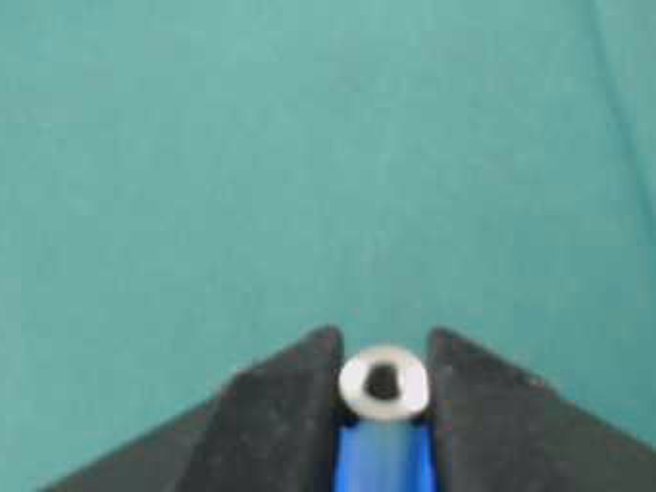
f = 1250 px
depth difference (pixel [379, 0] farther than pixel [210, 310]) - 1.7 inches
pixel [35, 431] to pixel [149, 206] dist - 2.3 inches
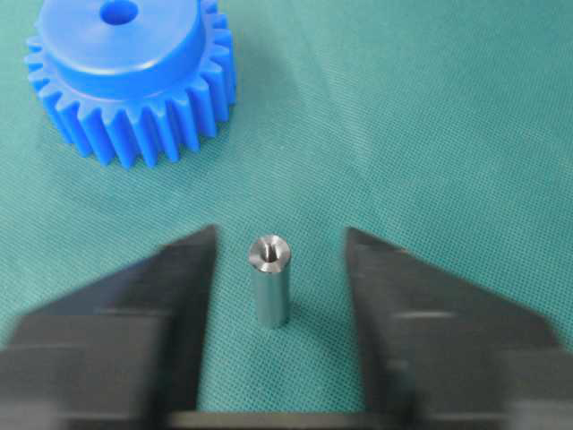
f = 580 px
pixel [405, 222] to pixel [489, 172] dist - 1.7 inches
